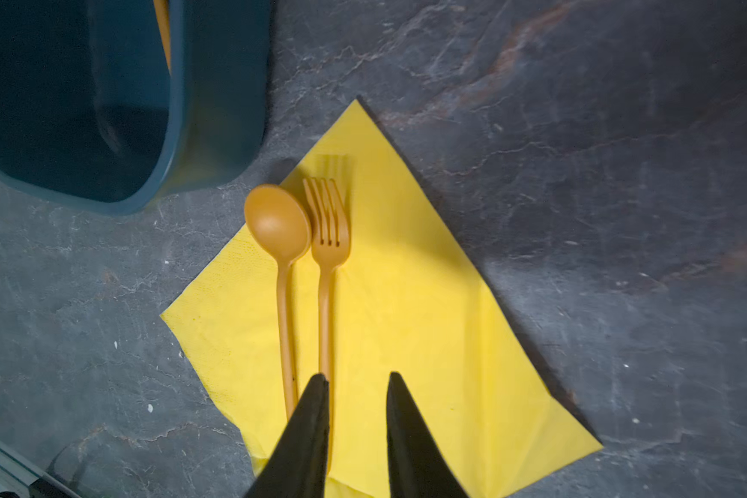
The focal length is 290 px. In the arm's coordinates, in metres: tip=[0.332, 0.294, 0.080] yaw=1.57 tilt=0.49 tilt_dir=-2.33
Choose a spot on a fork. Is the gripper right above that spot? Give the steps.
Fork: pixel (331, 231)
Where the gripper would land: (396, 315)
Error right in the picture: about -0.036 m
Error up in the picture: about 0.041 m
Picture right, in the arm's axes = (cos(yaw), sin(yaw)) = (cos(1.57), sin(1.57)) = (0.001, 1.000)
Picture up, in the arm's axes = (-sin(yaw), cos(yaw)) = (-1.000, 0.001)
Move = error right * picture right + error up * picture up = -0.036 * (0.001, 1.000) + 0.041 * (-1.000, 0.001) = (-0.041, -0.036) m
New position = tip + move = (0.332, 0.294) + (-0.041, -0.036) = (0.291, 0.258) m
Length of the move = sqrt((-0.041)^2 + (-0.036)^2) = 0.055 m
Lined up (within 0.02 m)? 0.055 >= 0.02, so no
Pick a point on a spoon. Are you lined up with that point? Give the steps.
Spoon: pixel (277, 220)
Where the gripper would land: (396, 315)
Error right in the picture: about -0.063 m
Error up in the picture: about 0.047 m
Picture right, in the arm's axes = (cos(yaw), sin(yaw)) = (cos(1.57), sin(1.57)) = (0.001, 1.000)
Picture up, in the arm's axes = (-sin(yaw), cos(yaw)) = (-1.000, 0.001)
Move = error right * picture right + error up * picture up = -0.063 * (0.001, 1.000) + 0.047 * (-1.000, 0.001) = (-0.047, -0.063) m
New position = tip + move = (0.332, 0.294) + (-0.047, -0.063) = (0.285, 0.231) m
Length of the move = sqrt((-0.047)^2 + (-0.063)^2) = 0.079 m
Lined up (within 0.02 m)? 0.079 >= 0.02, so no
